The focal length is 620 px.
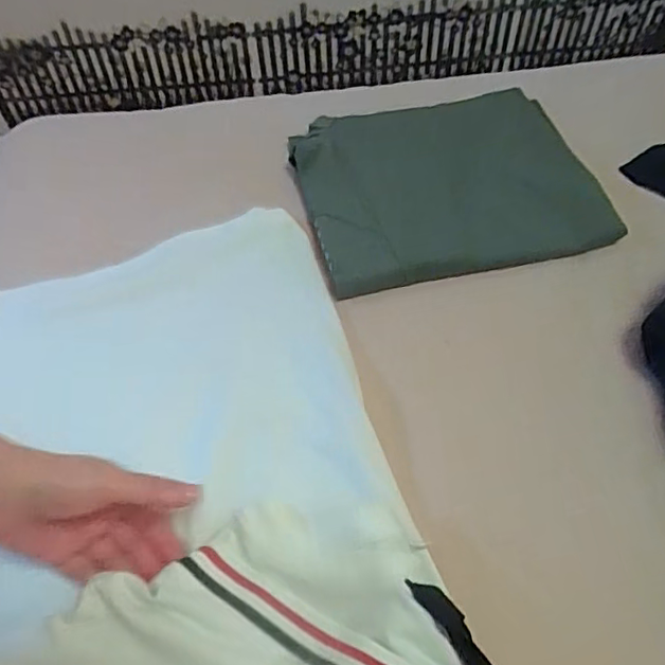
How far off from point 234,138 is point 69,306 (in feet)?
1.10

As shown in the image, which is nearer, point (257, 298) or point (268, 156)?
point (257, 298)

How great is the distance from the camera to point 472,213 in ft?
1.82

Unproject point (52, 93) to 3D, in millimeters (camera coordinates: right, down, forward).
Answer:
(-550, -469, 1224)

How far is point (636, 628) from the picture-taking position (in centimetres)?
41.4

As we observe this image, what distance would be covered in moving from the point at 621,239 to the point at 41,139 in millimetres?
662

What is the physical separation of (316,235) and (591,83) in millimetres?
405

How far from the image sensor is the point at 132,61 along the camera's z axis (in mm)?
1196

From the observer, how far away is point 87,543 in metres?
0.41

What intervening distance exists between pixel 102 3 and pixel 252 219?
786mm

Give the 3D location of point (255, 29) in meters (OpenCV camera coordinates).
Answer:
(-0.141, -0.556, 1.143)

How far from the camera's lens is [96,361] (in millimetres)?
551

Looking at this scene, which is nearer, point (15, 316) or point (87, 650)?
point (87, 650)

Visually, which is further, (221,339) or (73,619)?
(221,339)

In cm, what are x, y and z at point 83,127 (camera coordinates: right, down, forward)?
(-30.7, -25.2, 76.8)

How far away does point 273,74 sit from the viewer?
1.24 m

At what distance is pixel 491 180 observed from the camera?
56.4 cm

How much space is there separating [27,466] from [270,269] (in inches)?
10.16

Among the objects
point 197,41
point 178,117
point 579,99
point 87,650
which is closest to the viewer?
point 87,650

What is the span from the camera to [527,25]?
1.20m

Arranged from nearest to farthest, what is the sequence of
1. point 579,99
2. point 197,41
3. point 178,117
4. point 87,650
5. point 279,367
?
1. point 87,650
2. point 279,367
3. point 579,99
4. point 178,117
5. point 197,41

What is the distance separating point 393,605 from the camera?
0.36 m

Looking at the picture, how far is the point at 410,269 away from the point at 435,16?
83.4 cm
